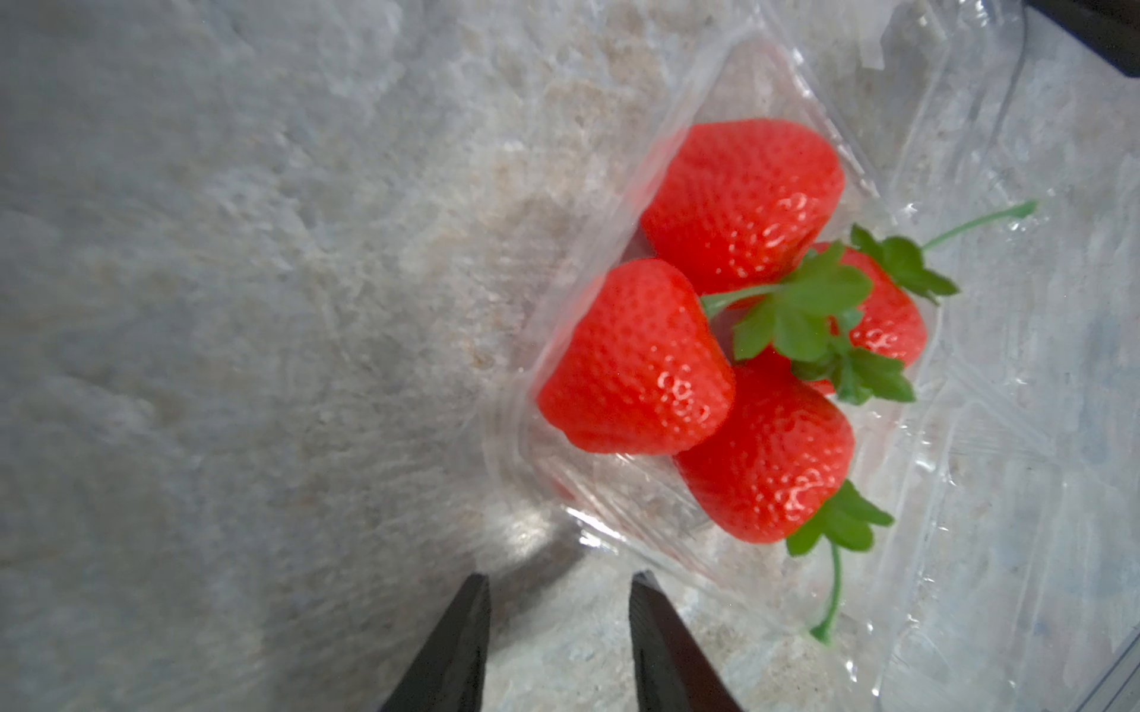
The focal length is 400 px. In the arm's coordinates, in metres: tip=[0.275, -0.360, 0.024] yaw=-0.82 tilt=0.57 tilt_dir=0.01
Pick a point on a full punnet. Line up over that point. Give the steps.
Full punnet: at (622, 512)
Going straight down, the gripper lands at: (547, 568)
Error right in the image: about 0.023 m
Error up in the image: about 0.010 m
Image right, in the arm's axes = (cos(yaw), sin(yaw)) = (cos(-0.82), sin(-0.82)) = (0.682, -0.731)
Image up, in the arm's axes = (-sin(yaw), cos(yaw)) = (0.731, 0.682)
Move = error right * image right + error up * image up = 0.023 * (0.682, -0.731) + 0.010 * (0.731, 0.682) = (0.023, -0.010) m
New position = tip + move = (0.275, -0.360) + (0.023, -0.010) = (0.298, -0.370) m
Length of the move = sqrt(0.023^2 + (-0.010)^2) = 0.025 m
Lined up to begin with (within 0.02 m)? 0.025 >= 0.02, so no
